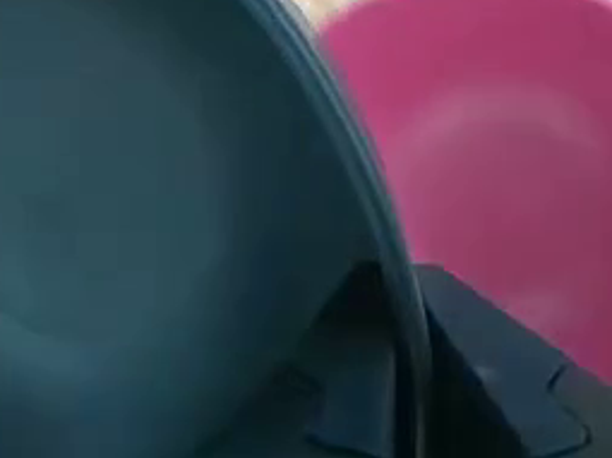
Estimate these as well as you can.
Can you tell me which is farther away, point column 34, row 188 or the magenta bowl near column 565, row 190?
magenta bowl near column 565, row 190
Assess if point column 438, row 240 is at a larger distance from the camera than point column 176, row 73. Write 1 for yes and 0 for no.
1
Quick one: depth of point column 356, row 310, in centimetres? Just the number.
9
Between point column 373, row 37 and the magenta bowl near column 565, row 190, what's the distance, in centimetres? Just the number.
9
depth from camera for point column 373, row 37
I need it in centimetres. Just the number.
25
